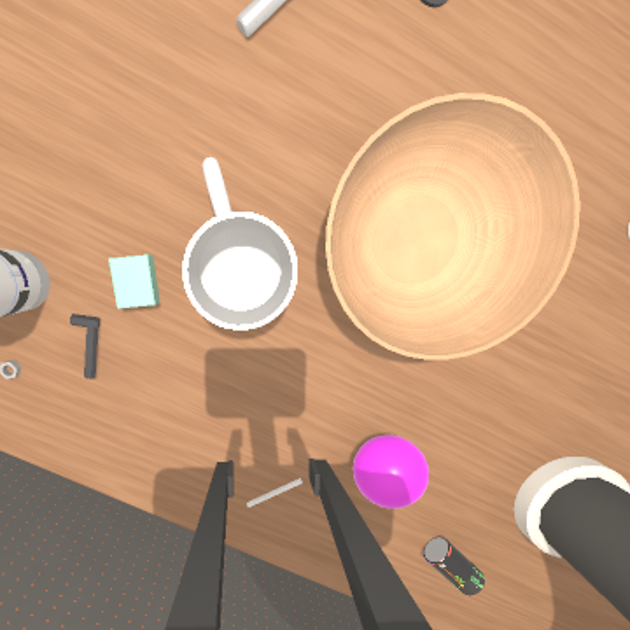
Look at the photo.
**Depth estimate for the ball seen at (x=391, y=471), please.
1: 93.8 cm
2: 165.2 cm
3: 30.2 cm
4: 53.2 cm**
3

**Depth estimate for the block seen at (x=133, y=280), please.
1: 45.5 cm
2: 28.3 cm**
2

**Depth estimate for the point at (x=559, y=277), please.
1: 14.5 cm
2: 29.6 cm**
2

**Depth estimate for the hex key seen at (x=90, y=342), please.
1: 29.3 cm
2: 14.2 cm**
1

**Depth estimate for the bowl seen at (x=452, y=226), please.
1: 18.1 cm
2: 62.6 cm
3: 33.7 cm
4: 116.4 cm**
3

